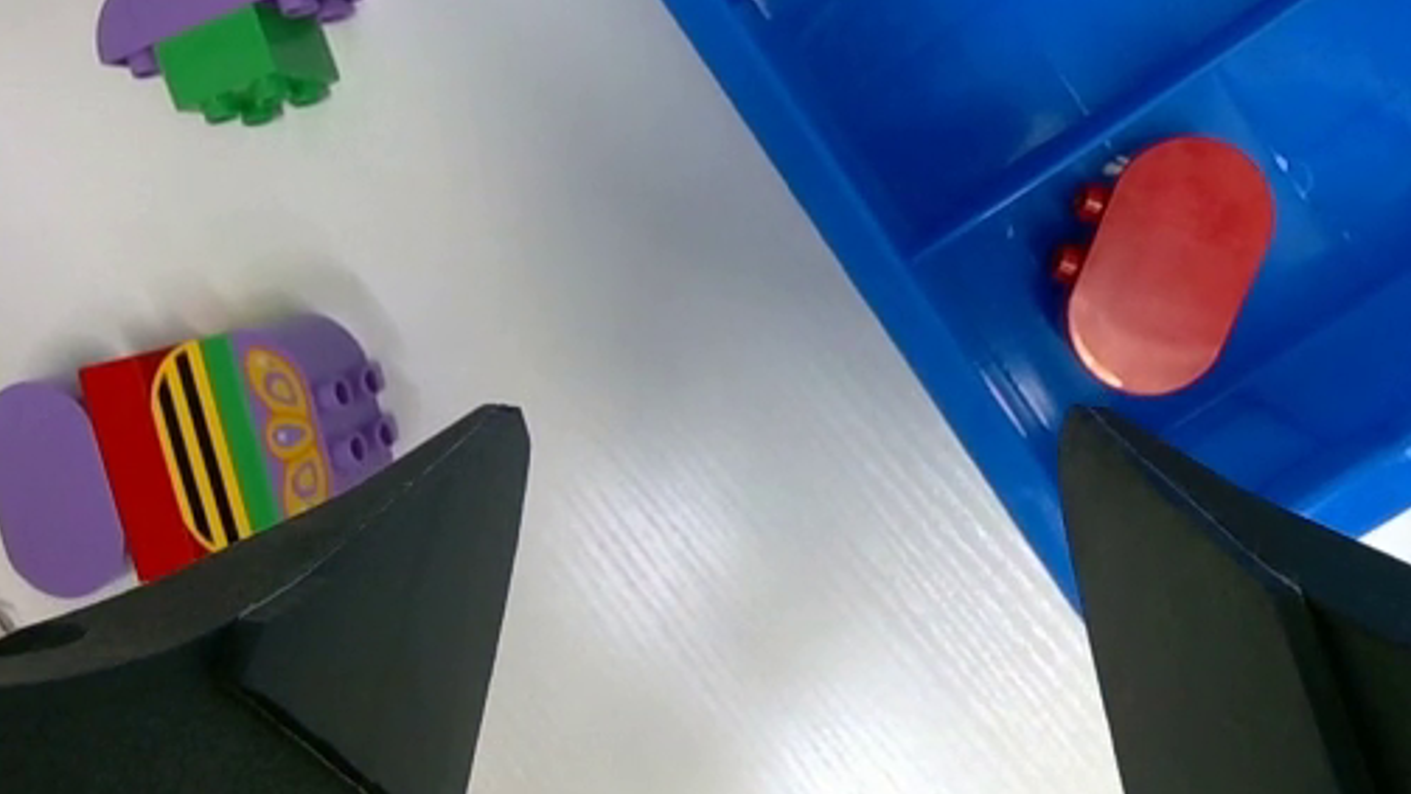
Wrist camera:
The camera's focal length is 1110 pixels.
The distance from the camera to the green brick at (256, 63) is 0.29 m.
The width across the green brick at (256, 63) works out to 0.04 m.
